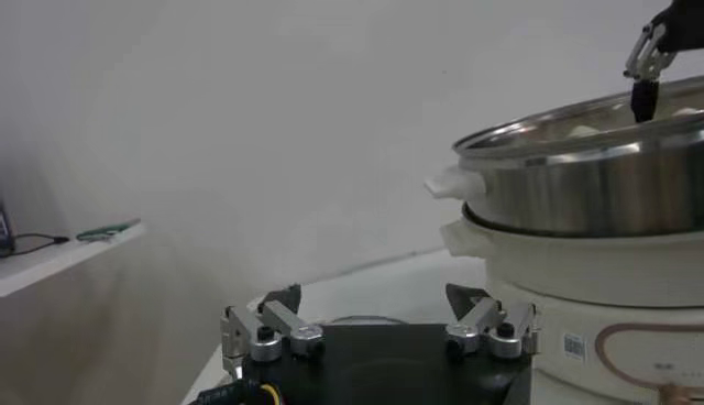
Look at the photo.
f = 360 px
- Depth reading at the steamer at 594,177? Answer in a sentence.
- I'd say 23.8 centimetres.
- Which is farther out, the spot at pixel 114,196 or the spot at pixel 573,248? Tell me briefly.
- the spot at pixel 114,196
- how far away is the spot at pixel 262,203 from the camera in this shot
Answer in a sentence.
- I'd say 70.1 centimetres.
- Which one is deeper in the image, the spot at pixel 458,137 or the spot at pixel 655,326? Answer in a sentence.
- The more distant is the spot at pixel 458,137.
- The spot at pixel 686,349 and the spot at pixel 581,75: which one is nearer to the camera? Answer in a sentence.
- The spot at pixel 686,349 is closer to the camera.
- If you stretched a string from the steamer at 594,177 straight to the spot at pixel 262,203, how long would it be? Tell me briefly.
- Straight line: 57.4 centimetres.
